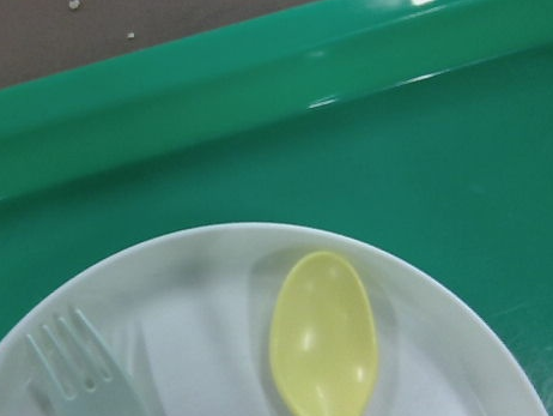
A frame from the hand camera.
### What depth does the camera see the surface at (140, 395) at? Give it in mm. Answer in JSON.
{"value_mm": 171}

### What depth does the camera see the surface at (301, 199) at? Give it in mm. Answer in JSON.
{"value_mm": 194}

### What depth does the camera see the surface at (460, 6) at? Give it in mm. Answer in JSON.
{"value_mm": 177}

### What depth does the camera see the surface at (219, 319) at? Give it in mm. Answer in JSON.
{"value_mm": 180}

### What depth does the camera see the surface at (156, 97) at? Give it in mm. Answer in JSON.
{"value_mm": 166}

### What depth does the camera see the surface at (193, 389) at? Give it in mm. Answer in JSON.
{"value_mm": 176}

